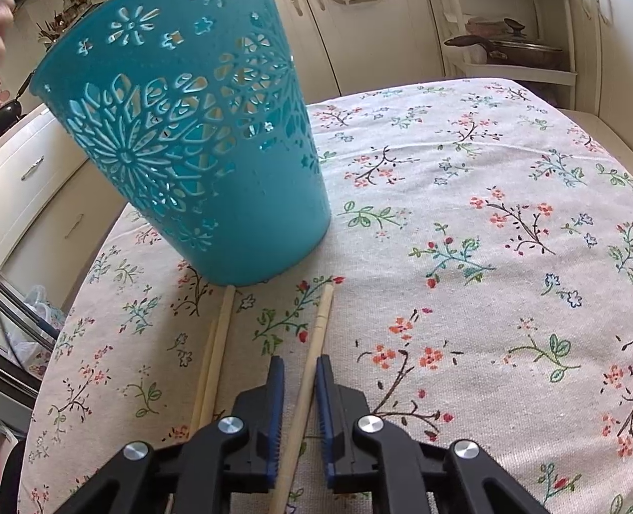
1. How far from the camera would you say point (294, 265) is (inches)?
6.8 in from the camera.
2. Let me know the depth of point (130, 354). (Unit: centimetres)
Roughly 16.3 cm.
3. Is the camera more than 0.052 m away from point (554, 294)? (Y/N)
Y
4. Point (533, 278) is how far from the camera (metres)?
Roughly 0.121 m.
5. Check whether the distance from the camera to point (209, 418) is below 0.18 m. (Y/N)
Y
